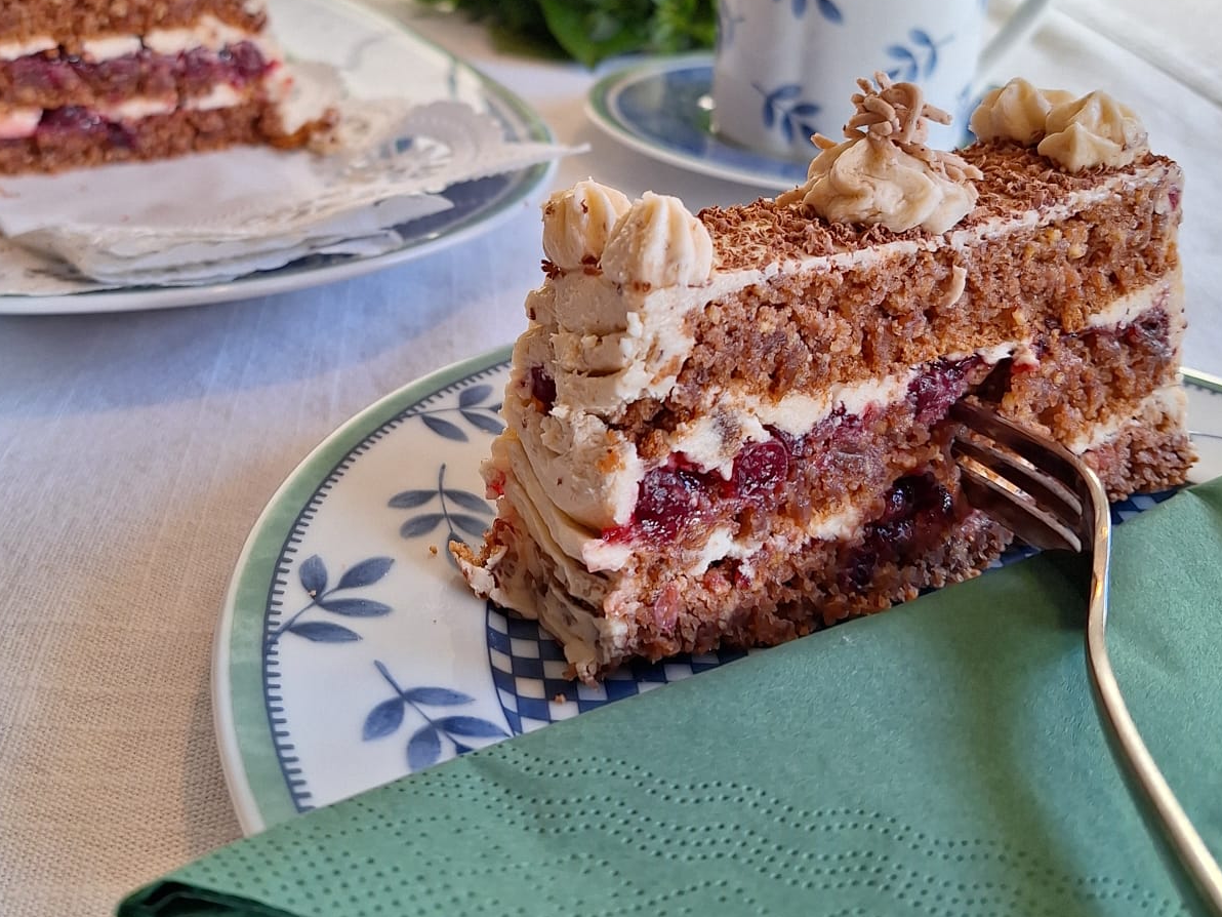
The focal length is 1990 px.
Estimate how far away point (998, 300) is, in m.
0.385
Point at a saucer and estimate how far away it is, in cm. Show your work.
Position in the image: (682, 123)
Edges: (600, 79), (801, 180)
Size in pixels = √((801 - 600)² + (180 - 79)²) = 225 px
Real size ≈ 6.4 cm
Distance from the camera = focal length · real size / size in pixels = 1990 · 6.4 / 225 = 56.6 cm
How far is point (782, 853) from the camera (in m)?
0.300
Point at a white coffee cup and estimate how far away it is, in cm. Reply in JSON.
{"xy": [857, 12], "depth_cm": 52.8}
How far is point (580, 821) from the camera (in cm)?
30.2
